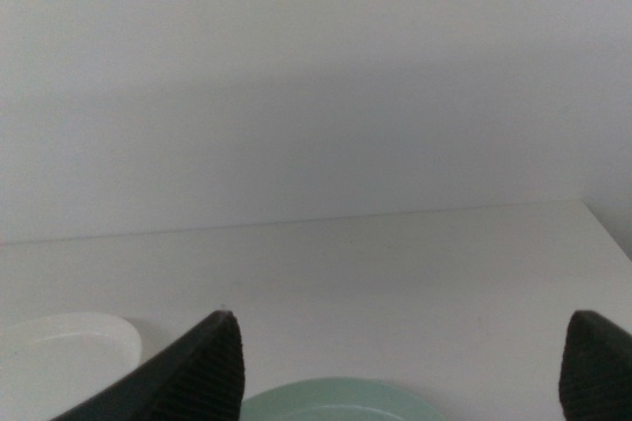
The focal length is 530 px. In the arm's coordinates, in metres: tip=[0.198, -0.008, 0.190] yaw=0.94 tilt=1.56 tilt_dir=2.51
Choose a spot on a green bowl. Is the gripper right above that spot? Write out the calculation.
Green bowl: at (339, 400)
Where the gripper would land: below the image
Gap right in the image: about -0.046 m
Gap up in the image: about 0.189 m
Image right, in the arm's axes = (cos(yaw), sin(yaw)) = (cos(0.94), sin(0.94)) = (0.590, 0.808)
Image up, in the arm's axes = (-sin(yaw), cos(yaw)) = (-0.808, 0.590)
Move = gap right * image right + gap up * image up = -0.046 * (0.590, 0.808) + 0.189 * (-0.808, 0.590) = (-0.180, 0.074) m
New position = tip + move = (0.198, -0.008) + (-0.180, 0.074) = (0.018, 0.066) m
Distance to move = sqrt((-0.180)^2 + 0.074^2) = 0.195 m
Lined up (within 0.02 m)? 0.195 >= 0.02, so no
